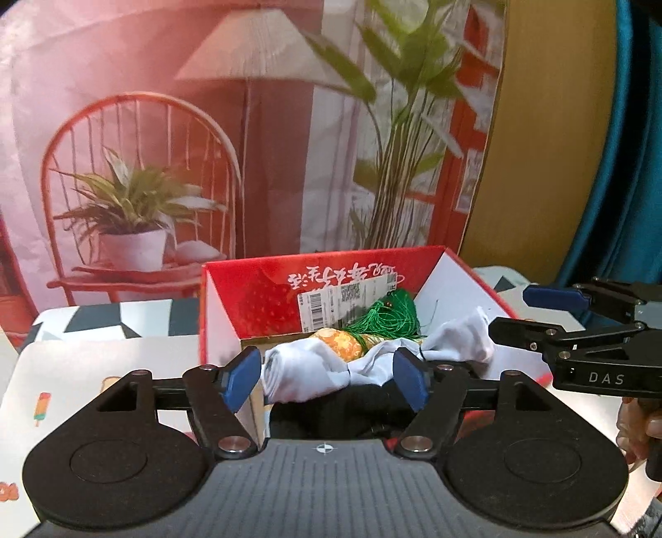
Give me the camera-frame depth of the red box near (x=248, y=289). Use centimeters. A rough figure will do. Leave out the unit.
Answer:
35
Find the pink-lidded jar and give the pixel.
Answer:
No pink-lidded jar visible
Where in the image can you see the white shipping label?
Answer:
(x=343, y=299)
